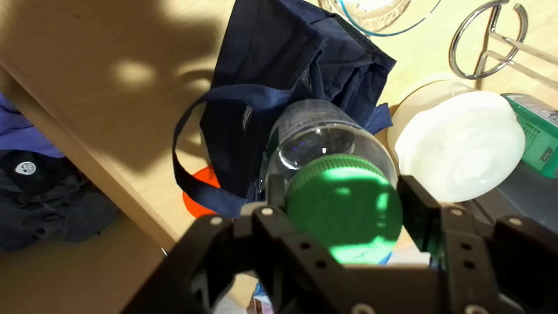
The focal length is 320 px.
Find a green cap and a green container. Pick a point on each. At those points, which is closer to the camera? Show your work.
Green cap: at (343, 203), depth ≈ 14.7 cm
Green container: at (537, 114), depth ≈ 56.2 cm
Compare the depths: 14.7 < 56.2
Closer: green cap
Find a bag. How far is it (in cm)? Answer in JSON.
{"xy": [297, 56], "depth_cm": 29.9}
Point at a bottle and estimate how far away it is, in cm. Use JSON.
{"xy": [330, 158], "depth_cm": 15.2}
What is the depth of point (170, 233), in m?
0.682
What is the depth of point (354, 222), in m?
0.149
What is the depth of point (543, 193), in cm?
60.9
